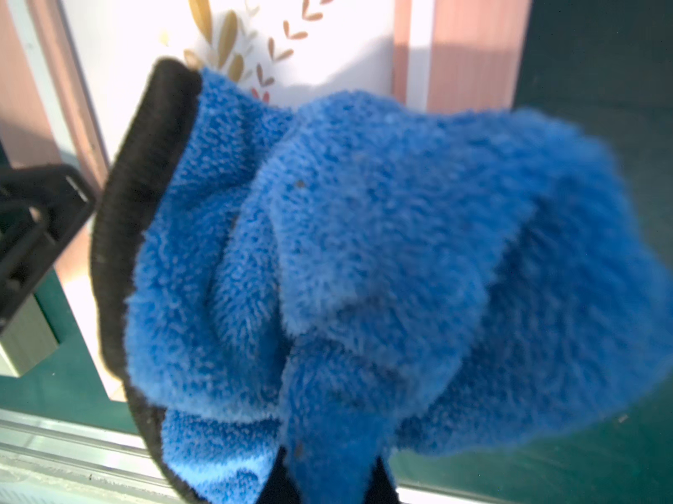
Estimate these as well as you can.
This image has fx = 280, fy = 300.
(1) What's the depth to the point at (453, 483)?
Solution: The point at (453, 483) sits about 146 mm away.
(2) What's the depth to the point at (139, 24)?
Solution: The point at (139, 24) sits about 79 mm away.
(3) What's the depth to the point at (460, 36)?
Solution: The point at (460, 36) sits about 74 mm away.
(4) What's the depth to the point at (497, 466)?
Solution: The point at (497, 466) sits about 137 mm away.
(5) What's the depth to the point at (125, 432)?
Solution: The point at (125, 432) sits about 166 mm away.
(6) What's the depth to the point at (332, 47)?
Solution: The point at (332, 47) sits about 77 mm away.
